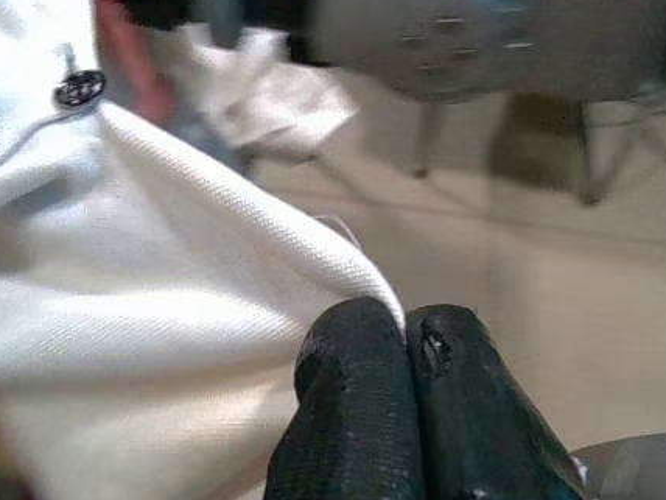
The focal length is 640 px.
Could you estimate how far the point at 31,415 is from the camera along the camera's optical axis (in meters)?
0.120

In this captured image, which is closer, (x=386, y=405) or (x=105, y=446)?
(x=386, y=405)

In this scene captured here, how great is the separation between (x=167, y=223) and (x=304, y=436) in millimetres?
57

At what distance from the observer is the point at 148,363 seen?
10.7 cm

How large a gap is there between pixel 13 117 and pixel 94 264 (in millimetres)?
31

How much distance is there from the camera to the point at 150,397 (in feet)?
0.368

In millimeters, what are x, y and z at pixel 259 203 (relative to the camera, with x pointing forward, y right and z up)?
(101, -12, 7)

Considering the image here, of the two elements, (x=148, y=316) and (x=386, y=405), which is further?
(x=148, y=316)

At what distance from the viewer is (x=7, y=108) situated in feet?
0.386

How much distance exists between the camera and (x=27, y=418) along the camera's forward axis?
121 mm

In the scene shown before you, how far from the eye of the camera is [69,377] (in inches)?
4.46

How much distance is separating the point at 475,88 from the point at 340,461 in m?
0.135

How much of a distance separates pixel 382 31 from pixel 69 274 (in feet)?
0.335

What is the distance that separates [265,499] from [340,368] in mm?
17

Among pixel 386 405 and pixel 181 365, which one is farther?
pixel 181 365

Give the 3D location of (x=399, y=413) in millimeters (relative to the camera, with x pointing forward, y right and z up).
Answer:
(67, 7, -17)

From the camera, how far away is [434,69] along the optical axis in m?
0.172

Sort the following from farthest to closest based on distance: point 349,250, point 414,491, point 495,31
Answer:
point 495,31
point 349,250
point 414,491

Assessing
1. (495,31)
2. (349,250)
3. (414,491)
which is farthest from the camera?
(495,31)

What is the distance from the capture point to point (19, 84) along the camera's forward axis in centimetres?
11.9

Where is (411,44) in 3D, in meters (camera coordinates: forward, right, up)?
(0.169, 0.021, 0.054)

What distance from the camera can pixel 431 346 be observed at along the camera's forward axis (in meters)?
0.080
